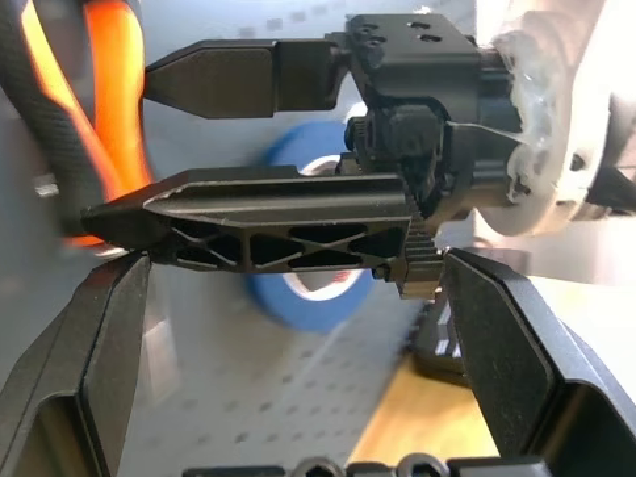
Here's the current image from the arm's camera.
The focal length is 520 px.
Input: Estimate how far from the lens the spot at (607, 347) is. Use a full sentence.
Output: The spot at (607, 347) appears at a camera distance of 55.8 centimetres.
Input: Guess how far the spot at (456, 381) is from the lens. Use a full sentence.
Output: The distance from the camera to the spot at (456, 381) is 52.6 centimetres.
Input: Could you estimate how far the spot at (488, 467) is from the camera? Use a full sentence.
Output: The spot at (488, 467) appears at a camera distance of 6.4 centimetres.
